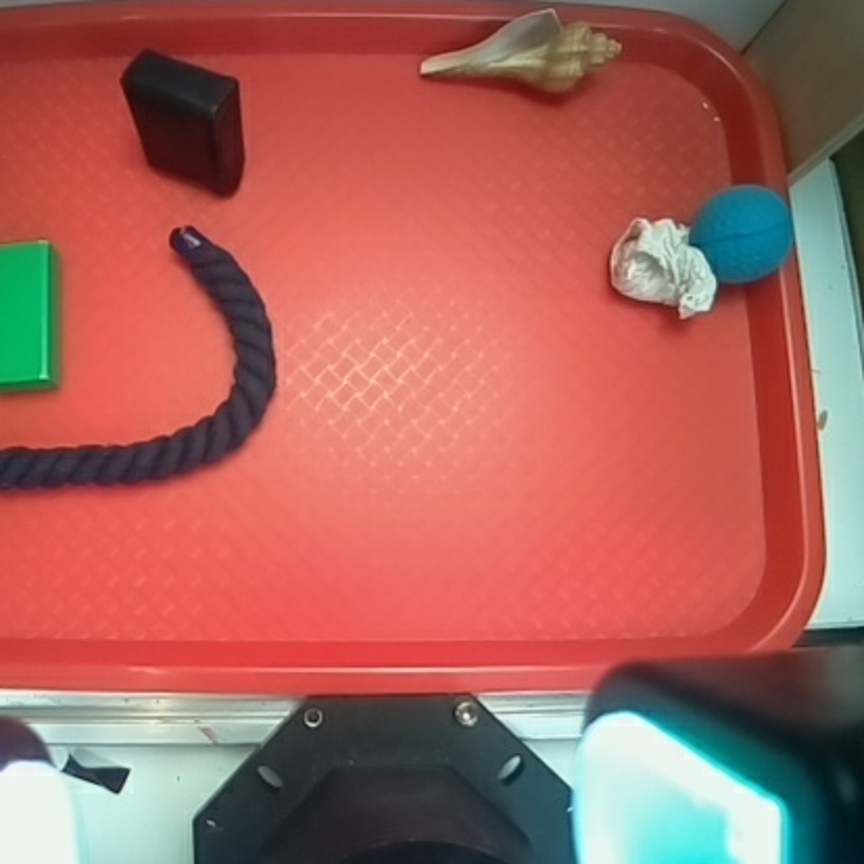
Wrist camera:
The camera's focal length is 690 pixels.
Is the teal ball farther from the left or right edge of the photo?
left
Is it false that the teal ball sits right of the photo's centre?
no
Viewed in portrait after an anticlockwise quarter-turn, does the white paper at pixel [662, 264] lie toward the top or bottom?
top
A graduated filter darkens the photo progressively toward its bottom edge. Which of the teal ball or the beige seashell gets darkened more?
the teal ball
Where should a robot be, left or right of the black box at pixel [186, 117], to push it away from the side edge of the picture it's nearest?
left
